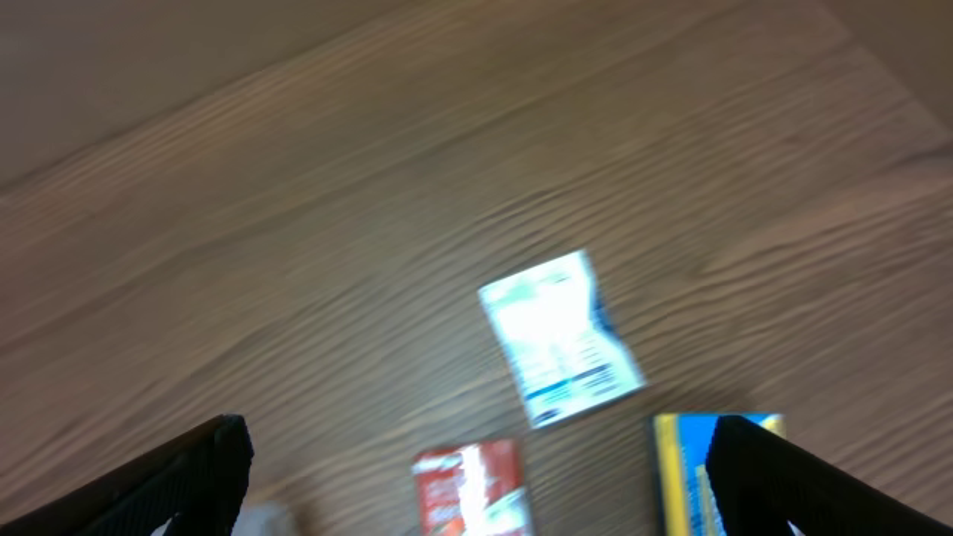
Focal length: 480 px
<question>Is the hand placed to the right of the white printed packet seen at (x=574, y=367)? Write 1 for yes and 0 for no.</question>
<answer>0</answer>
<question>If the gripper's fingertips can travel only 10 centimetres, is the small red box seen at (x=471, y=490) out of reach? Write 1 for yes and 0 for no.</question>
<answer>1</answer>
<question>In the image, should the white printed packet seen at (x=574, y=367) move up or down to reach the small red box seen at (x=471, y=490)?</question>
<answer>down</answer>
